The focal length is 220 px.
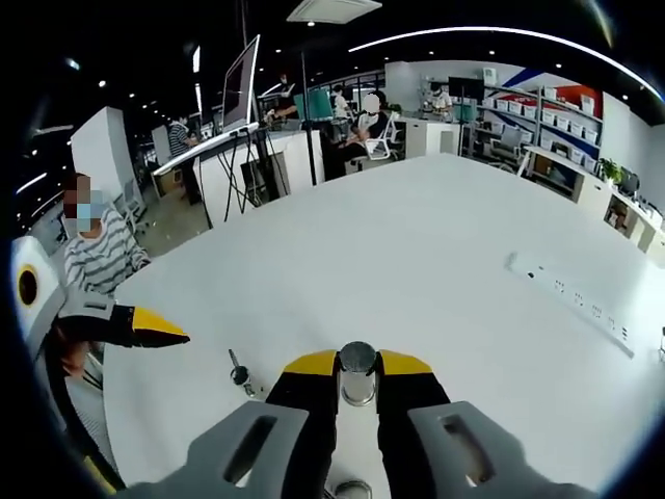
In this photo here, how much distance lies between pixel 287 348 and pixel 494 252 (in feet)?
0.98

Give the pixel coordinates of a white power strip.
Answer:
[566,287]

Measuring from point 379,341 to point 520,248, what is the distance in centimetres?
27.5

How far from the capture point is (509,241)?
28.8 cm

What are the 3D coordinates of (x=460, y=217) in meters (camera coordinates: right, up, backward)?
(0.205, 0.066, -0.352)

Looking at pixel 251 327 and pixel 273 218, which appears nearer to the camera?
pixel 251 327

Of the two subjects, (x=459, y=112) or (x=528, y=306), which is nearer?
(x=528, y=306)

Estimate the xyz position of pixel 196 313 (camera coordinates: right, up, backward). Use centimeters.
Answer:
(-18.3, -7.2, -22.0)

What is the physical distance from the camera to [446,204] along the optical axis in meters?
0.40

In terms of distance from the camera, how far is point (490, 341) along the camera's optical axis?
167 mm

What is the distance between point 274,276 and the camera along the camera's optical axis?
268 millimetres

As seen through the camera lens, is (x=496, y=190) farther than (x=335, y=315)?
Yes

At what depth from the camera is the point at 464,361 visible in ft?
0.52

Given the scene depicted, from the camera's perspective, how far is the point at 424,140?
106.52 inches

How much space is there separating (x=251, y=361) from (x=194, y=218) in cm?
288.4

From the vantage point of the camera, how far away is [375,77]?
404.8 centimetres

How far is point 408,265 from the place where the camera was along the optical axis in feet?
0.87

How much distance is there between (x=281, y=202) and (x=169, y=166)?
0.890 ft
